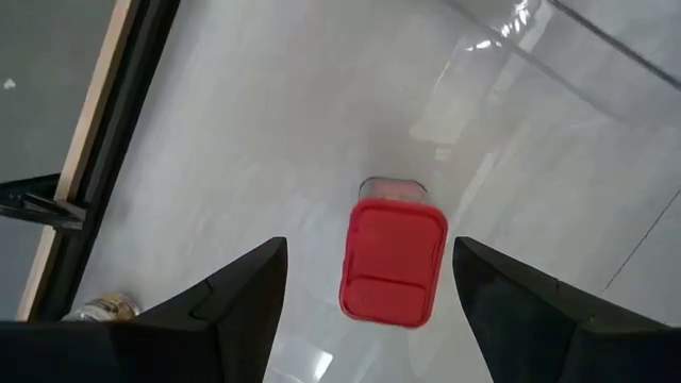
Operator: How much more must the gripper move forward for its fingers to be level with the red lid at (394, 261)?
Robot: Estimated 5.0cm.
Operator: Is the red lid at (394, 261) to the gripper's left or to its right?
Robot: Right, I think.
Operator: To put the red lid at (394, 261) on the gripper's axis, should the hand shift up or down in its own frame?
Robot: Shift down.
